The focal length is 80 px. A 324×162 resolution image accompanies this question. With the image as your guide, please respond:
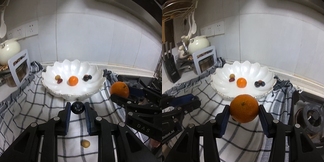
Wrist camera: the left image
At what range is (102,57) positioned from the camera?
467 millimetres

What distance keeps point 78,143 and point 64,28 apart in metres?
0.50

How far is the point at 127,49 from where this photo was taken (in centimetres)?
43.4

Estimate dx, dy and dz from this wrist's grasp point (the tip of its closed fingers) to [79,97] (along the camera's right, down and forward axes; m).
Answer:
(0.000, 0.014, 0.118)

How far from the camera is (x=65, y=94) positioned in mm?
222

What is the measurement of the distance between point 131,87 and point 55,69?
0.35 m

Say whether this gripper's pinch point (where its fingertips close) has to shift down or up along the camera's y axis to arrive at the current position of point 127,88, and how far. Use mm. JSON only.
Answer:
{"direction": "up", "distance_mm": 26}

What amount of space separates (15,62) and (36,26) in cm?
23.0

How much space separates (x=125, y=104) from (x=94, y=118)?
6.5 centimetres

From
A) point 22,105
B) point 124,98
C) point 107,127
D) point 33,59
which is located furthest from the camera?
point 33,59

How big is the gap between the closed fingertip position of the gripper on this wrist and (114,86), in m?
0.09

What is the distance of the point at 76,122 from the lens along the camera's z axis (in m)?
0.22

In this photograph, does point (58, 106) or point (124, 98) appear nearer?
point (124, 98)

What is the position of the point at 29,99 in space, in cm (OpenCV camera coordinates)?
(-21.6, 7.5, 26.4)

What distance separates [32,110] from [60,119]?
234 millimetres

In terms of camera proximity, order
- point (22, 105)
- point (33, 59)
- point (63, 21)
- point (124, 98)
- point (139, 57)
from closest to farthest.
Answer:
point (124, 98), point (22, 105), point (63, 21), point (33, 59), point (139, 57)

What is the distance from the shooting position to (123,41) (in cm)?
40.2

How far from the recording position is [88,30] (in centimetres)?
35.6

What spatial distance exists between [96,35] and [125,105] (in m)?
0.41

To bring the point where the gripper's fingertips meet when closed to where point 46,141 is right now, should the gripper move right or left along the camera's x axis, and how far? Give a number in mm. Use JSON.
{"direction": "left", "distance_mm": 19}

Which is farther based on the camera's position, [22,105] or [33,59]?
[33,59]

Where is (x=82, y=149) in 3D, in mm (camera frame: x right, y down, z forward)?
(6, 187, 148)

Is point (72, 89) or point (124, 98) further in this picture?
point (72, 89)

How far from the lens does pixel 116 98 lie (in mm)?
130

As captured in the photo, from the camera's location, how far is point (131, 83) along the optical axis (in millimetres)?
333

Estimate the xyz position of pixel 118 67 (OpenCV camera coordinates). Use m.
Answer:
(0.274, -0.101, 0.504)

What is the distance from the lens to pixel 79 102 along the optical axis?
0.388ft
